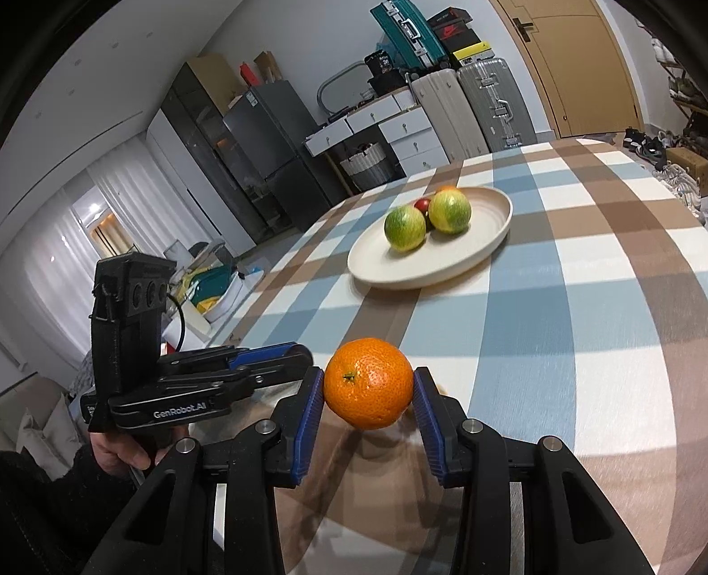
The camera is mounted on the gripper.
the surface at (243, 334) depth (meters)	0.393
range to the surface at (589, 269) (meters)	0.158
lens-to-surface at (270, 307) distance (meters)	0.414
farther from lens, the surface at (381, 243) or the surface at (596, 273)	surface at (381, 243)
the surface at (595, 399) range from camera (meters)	0.095
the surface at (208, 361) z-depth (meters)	0.202
